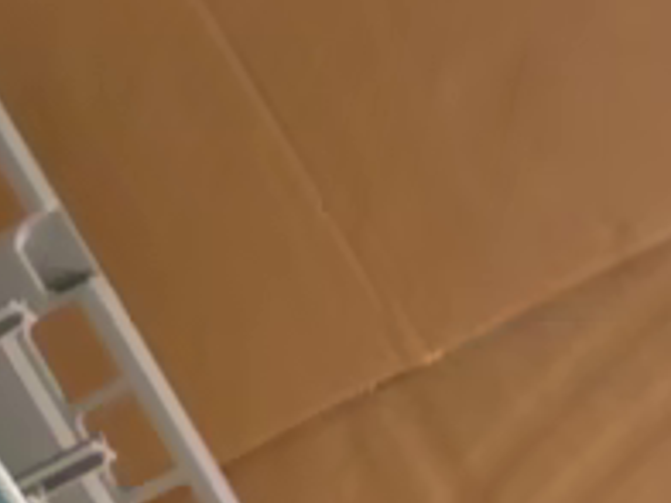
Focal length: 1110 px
I'd like to know the distance between point column 323, row 5 and point column 5, row 313. (Unit: metres) Reply in plain English.
Answer: 0.193 m or so.
How far is point column 597, row 258 from point column 415, row 159? (Unit: metres) Reply in plain English.
Answer: 0.081 m
What's the distance to point column 364, row 473 from the camera position? (Unit: metres) Reply in plain English.
Answer: Approximately 0.501 m.
Please give distance of point column 313, row 422 from point column 302, row 381. (Unit: metres) Reply in plain English.
Answer: Around 0.019 m.
Point column 597, row 258 is how far from the camera? (Unit: metres) Reply in plain English.
Answer: Somewhere near 0.472 m.
